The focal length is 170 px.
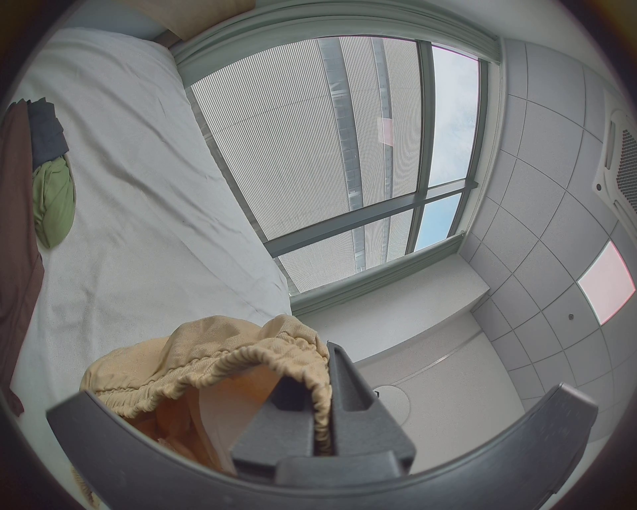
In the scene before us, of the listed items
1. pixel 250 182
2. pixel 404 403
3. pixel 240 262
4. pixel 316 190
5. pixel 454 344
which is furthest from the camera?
pixel 454 344

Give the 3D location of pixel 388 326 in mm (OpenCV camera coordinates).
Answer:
(865, 887, 1951)

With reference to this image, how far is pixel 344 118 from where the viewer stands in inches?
39.26

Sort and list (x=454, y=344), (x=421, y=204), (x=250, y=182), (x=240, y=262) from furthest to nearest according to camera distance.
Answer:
(x=454, y=344) → (x=421, y=204) → (x=250, y=182) → (x=240, y=262)

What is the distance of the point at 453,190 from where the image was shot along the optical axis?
5.191 ft

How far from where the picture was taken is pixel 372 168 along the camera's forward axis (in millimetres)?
1329

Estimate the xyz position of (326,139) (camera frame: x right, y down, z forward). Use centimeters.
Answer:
(5.9, -81.9, 107.8)

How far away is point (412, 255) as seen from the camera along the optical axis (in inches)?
80.86

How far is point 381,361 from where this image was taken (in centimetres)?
226.6

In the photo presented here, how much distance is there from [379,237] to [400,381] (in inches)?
83.76

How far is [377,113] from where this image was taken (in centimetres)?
101.0

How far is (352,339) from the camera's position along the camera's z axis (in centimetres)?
194.3

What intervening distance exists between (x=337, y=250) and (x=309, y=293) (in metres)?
0.62

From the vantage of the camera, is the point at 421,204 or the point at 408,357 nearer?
the point at 421,204

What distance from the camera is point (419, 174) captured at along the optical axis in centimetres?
149.2

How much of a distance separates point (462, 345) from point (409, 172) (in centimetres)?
274.6

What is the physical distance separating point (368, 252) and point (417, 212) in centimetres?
72.7

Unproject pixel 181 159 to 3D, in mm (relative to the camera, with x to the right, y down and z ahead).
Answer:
(-517, -362, 492)

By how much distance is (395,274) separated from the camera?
2176 mm

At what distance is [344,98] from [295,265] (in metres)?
1.47

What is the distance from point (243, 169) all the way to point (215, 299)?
94.4 centimetres

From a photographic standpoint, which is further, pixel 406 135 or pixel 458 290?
pixel 458 290

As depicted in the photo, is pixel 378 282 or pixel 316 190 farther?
pixel 378 282
